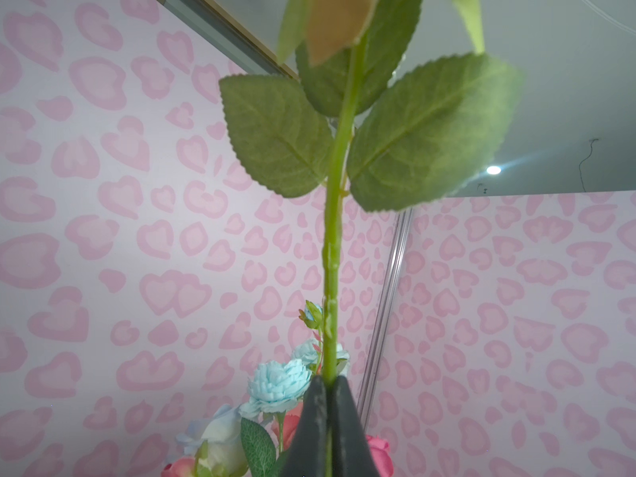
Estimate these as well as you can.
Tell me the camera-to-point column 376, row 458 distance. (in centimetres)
about 22.9 cm
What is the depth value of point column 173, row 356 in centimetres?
about 50.1 cm
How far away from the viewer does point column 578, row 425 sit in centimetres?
about 50.3 cm
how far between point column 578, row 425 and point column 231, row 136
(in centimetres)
about 77.5 cm
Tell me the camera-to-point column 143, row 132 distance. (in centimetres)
about 46.0 cm
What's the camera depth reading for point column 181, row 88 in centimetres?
about 49.2 cm
